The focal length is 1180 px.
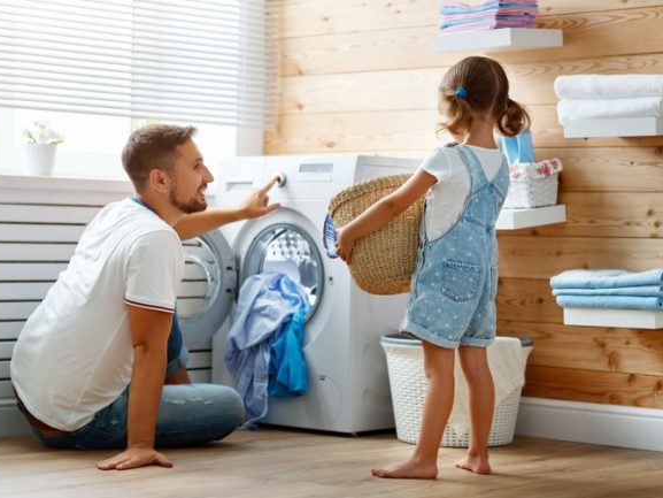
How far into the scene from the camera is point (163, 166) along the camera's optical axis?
3147mm

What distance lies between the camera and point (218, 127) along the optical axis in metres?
4.57

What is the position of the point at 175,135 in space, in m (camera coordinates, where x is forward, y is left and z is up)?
(3.18, 0.42, 0.31)

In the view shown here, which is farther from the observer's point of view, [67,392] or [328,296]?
[328,296]

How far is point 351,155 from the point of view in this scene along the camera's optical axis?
145 inches

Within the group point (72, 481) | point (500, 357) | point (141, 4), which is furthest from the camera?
point (141, 4)

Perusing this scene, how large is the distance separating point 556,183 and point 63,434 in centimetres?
165

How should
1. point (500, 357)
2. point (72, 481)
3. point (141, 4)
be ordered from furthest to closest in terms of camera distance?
point (141, 4)
point (500, 357)
point (72, 481)

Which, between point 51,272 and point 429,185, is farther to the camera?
point 51,272

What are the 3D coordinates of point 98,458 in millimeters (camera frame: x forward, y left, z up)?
(3106, 615, -551)

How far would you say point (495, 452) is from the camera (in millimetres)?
3419

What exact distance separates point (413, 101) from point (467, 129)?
112 centimetres

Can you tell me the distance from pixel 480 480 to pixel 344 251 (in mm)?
668

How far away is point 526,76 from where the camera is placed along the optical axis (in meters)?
3.77

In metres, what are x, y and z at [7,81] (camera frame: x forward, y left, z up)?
(3.76, 1.03, 0.53)

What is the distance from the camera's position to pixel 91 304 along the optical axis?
3.05m

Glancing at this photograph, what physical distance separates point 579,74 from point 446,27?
1.48ft

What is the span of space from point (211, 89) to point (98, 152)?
487 millimetres

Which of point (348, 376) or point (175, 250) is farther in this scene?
point (348, 376)

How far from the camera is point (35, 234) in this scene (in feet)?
11.8

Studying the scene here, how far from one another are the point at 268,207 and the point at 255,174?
0.65ft

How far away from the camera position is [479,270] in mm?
2976

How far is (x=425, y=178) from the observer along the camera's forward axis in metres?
2.92
